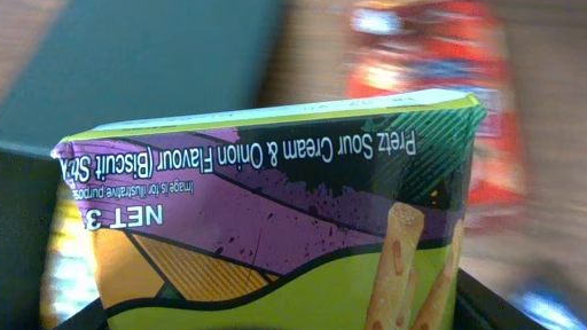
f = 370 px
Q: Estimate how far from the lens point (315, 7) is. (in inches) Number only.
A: 10.2
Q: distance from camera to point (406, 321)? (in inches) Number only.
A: 2.8
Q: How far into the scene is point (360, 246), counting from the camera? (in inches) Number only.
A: 2.7
